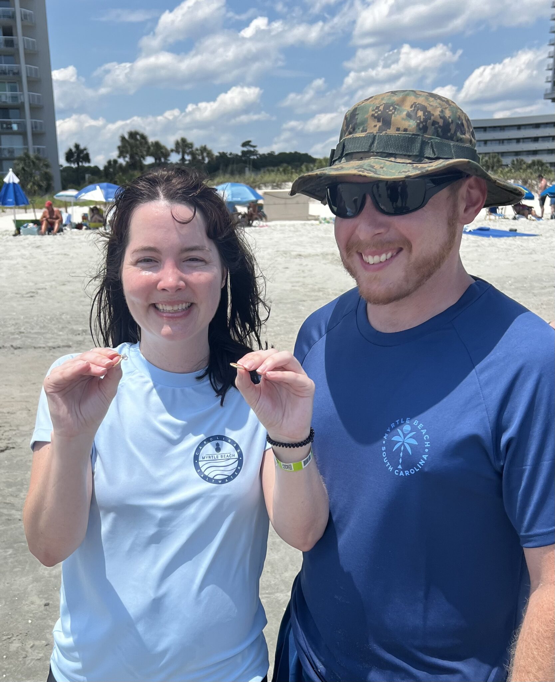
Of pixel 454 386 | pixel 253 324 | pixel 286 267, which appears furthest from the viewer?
pixel 286 267

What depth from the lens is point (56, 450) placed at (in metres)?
1.81

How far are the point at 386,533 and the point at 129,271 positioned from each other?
4.05ft

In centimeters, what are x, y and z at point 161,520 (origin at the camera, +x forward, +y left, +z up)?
(188, 38, -59)

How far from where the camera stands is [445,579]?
174 centimetres

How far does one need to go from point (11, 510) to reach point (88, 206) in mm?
38658

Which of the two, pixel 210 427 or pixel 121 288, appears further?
pixel 121 288

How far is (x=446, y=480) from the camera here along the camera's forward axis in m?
1.69

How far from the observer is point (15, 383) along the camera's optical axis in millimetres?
6711

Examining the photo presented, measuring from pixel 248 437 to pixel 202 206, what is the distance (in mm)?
863

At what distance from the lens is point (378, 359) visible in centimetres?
195

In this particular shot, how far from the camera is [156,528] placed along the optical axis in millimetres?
1878

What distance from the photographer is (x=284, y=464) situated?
185 centimetres

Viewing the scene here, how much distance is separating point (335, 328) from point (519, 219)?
26.9m

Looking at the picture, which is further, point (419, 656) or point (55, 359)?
point (55, 359)

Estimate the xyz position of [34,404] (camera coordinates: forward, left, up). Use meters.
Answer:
(6.03, 2.55, -0.67)

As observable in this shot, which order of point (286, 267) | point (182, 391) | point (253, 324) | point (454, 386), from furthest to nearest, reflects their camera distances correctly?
1. point (286, 267)
2. point (253, 324)
3. point (182, 391)
4. point (454, 386)

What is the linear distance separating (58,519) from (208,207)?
3.93 ft

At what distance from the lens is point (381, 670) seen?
6.07 feet

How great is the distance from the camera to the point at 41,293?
11398mm

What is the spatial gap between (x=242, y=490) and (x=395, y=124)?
1.34 m

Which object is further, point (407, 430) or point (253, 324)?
point (253, 324)

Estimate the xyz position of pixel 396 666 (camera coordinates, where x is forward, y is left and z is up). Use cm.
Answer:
(181, -37, -103)
